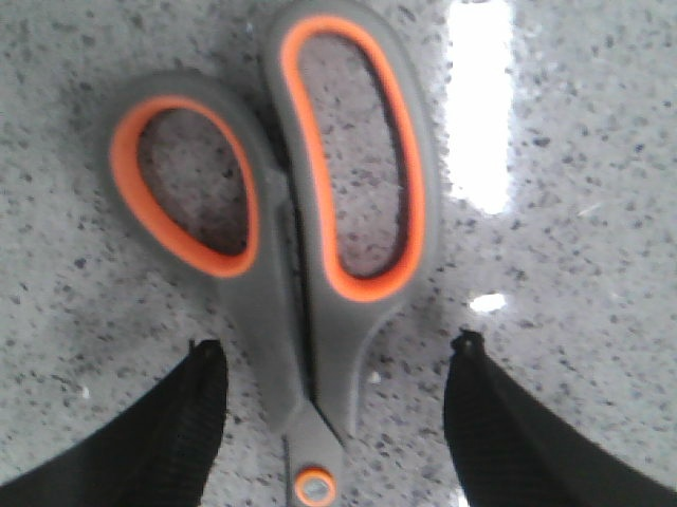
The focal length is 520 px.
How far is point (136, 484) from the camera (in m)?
0.065
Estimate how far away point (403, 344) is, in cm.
14.2
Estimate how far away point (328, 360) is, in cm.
13.3
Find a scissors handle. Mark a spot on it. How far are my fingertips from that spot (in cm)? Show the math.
Where the fingertips would meet: at (337, 380), depth ≈ 11.6 cm
Scissors handle: at (349, 306), depth ≈ 12.8 cm
Ahead = object depth − fingertip depth = 12.8 − 11.6 = 1.2 cm
Right of the fingertips ≈ 0.3 cm
Down from the fingertips ≈ -1.5 cm
Distance = √(ahead² + right² + down²) = √(1.2² + 0.3² + (-1.5)²) = 1.9 cm
